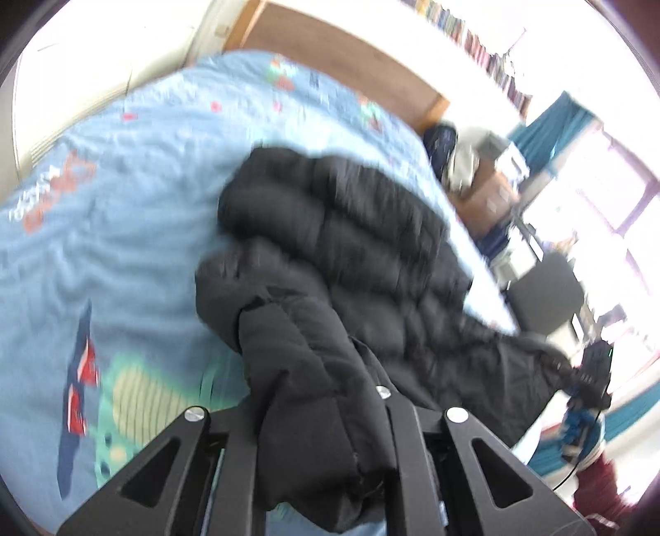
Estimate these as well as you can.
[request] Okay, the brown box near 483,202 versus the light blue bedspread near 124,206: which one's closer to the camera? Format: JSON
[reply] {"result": "light blue bedspread"}
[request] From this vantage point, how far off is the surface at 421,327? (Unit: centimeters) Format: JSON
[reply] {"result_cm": 36}
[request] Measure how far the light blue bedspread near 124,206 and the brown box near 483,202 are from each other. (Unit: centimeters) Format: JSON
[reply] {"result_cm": 220}
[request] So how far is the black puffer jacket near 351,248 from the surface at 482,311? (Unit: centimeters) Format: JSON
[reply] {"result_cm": 56}
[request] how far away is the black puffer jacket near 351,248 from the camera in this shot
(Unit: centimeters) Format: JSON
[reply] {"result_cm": 34}
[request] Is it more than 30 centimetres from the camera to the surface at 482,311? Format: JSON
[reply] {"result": true}
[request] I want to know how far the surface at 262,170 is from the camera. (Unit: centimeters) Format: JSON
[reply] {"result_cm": 39}
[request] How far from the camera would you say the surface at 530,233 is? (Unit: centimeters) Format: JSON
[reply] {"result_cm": 129}
